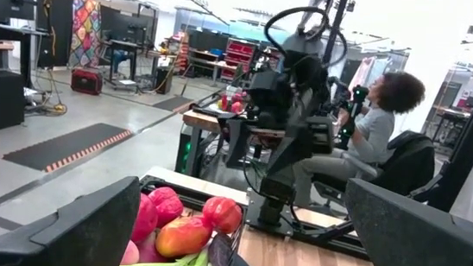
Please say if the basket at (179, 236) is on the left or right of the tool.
From what I can see, left.
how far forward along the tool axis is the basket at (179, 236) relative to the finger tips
29.0 cm in the pointing direction.
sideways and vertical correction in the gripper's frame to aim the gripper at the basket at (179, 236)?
The gripper should go 8.6 cm to the left and 25.1 cm down.
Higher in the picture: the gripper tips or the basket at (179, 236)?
In the picture, the gripper tips appear higher than the basket at (179, 236).
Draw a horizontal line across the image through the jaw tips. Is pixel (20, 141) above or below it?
Pixel (20, 141) appears above the jaw tips in the image.
